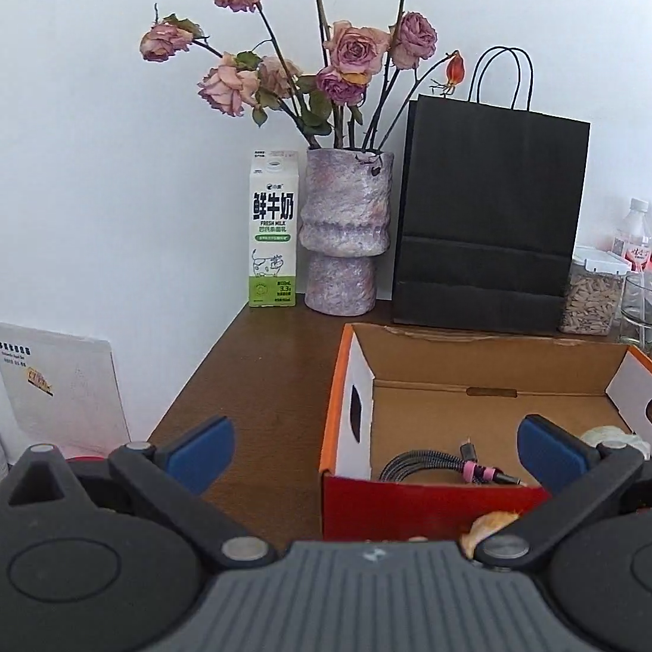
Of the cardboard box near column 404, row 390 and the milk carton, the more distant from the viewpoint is the milk carton.
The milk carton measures 2.7 in across.
